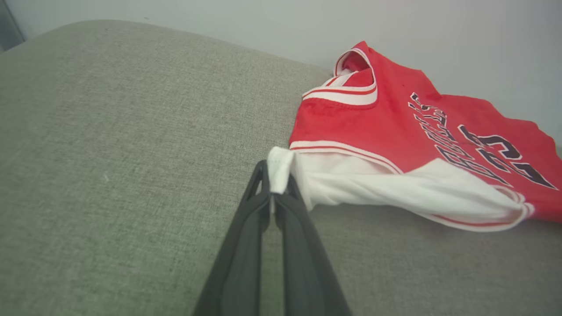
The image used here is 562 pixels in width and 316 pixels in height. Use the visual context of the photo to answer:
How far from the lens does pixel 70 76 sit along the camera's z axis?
19.3 centimetres

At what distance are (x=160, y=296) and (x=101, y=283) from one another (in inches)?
1.18

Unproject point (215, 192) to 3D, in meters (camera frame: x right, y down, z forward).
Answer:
(-0.043, 0.028, 0.145)

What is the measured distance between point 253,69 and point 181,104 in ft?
0.362

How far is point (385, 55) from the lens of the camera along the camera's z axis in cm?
46.1

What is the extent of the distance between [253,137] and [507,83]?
64.3 centimetres

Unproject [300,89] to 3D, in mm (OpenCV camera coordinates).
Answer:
(24, -74, 260)

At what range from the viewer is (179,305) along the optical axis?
0.338 feet

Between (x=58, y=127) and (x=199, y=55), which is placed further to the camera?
(x=199, y=55)

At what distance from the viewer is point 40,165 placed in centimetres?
13.2

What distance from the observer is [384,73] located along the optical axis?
300mm

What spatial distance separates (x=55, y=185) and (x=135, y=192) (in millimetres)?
48

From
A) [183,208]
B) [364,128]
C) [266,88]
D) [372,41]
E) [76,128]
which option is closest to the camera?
[183,208]

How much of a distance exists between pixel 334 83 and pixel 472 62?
0.413 meters

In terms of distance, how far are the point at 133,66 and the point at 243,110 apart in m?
0.128

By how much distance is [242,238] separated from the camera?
6.4cm

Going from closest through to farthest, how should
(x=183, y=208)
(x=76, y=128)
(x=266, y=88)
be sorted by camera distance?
1. (x=183, y=208)
2. (x=76, y=128)
3. (x=266, y=88)

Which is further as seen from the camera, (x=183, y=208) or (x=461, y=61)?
(x=461, y=61)

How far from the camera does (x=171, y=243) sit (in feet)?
0.393

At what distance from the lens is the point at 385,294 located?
12.7cm

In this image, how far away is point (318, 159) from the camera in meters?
0.173

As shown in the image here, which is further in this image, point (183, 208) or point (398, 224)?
point (398, 224)

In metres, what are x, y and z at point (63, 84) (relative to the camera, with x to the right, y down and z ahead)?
(-0.193, -0.058, 0.184)
